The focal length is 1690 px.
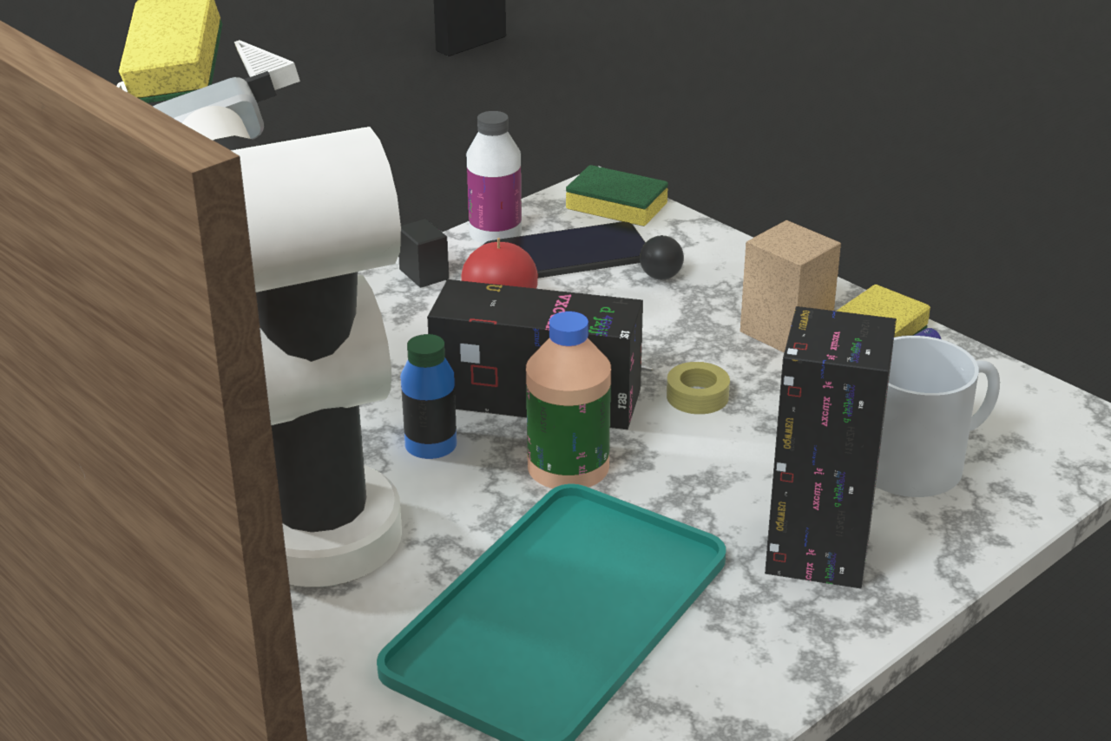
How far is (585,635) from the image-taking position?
1201 millimetres

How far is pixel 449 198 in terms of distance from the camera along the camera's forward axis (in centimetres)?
364.4

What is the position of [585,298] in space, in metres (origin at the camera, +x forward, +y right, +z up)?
(1.423, 0.025, 0.061)

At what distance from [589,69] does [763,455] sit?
2960 mm

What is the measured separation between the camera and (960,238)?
3.486 meters

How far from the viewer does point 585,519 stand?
4.308ft

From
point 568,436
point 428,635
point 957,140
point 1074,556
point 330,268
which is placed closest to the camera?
point 330,268

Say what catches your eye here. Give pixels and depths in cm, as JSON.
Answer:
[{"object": "phone", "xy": [581, 248], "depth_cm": 166.8}, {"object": "mug", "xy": [930, 419], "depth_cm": 130.0}]

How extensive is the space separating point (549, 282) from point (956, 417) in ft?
1.533

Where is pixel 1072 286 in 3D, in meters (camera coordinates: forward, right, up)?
(3.317, 1.017, 0.165)

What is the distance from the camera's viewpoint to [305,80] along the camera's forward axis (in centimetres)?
418.2

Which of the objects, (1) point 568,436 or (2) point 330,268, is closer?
(2) point 330,268

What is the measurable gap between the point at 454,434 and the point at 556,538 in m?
0.149

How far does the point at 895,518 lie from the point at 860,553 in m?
0.100

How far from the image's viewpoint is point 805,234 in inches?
59.38

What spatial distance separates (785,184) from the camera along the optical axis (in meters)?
3.695

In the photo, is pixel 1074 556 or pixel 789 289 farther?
pixel 1074 556

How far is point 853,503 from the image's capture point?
1.207 meters
